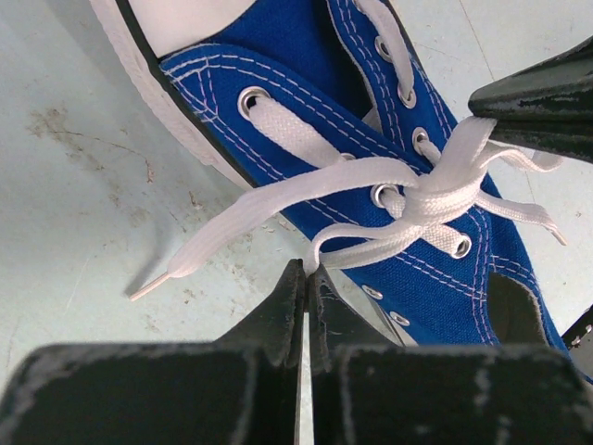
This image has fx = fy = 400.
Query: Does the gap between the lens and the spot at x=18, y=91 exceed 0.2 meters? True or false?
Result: False
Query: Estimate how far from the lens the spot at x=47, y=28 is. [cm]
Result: Roughly 12.9 centimeters
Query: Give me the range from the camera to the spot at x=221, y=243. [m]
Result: Roughly 0.143 meters
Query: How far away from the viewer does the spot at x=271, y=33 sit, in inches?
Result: Roughly 4.4 inches
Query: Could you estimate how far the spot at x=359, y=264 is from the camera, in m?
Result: Roughly 0.132 meters
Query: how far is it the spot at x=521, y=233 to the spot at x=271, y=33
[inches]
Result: Roughly 7.4 inches
